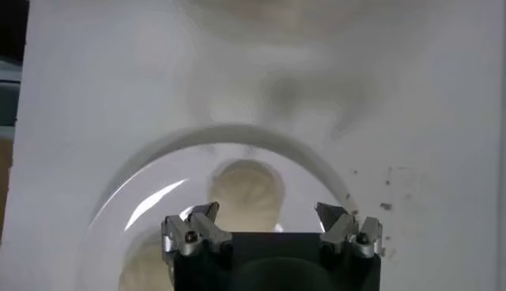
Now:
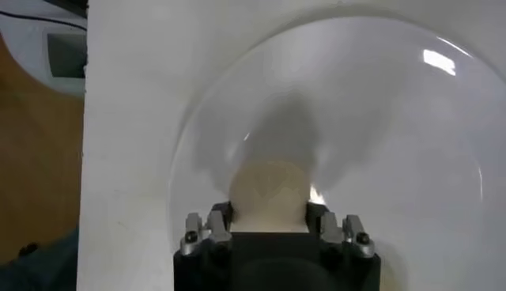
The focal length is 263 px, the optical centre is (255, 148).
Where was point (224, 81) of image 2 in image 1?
[123, 188]
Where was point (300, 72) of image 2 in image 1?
[186, 178]
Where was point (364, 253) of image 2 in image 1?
on the gripper
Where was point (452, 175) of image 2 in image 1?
hidden
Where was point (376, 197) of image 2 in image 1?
hidden
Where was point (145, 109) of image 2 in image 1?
[61, 203]
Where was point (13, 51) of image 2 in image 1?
out of view
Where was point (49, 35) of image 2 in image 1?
out of view
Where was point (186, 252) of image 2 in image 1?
on the gripper
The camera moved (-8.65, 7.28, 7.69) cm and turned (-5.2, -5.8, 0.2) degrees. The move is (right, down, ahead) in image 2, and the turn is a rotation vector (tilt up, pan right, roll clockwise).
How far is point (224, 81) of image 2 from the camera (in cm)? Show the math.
Same point in image 1: (123, 188)
Lens distortion: small
Without the rotation = (123, 188) rotated by (5.2, 5.8, -0.2) degrees = (156, 163)
Shift in y = 163 − 81 = 82 px
Pixels from centre = 163 − 148 = 15 px
Depth = (focal length × move down − pixels from centre × move ahead) ÷ shift = (263 × 7.28 − 15 × 7.69) ÷ 82 = (1914.64 − 115.35) ÷ 82 = 1799.29 ÷ 82 = 21.9 cm
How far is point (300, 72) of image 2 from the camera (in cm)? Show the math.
Same point in image 1: (186, 178)
Lens distortion: small
Without the rotation = (186, 178) rotated by (5.2, 5.8, -0.2) degrees = (214, 154)
Shift in x = 214 − 300 = -86 px
Pixels from centre = 214 − 255 = -41 px
Depth = (focal length × move right − pixels from centre × move ahead) ÷ shift = (263 × (-8.65) − (-41) × 7.69) ÷ (-86) = (-2274.95 − (-315.29)) ÷ (-86) = -1959.66 ÷ (-86) = 22.8 cm
